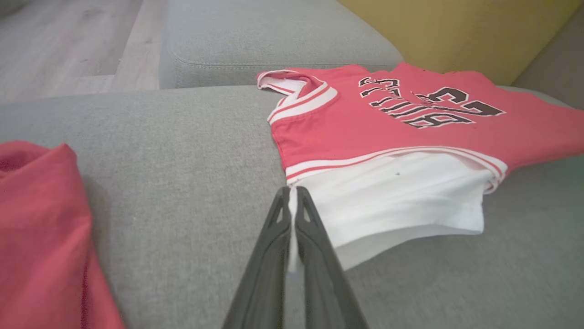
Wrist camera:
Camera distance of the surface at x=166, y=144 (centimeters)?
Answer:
19.2
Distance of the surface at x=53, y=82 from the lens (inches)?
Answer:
31.8
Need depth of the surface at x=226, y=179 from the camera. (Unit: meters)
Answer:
0.174
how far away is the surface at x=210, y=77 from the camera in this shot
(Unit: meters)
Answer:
0.389
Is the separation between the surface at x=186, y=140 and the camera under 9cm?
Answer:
Nope
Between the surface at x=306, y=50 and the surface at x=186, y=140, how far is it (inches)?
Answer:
13.7
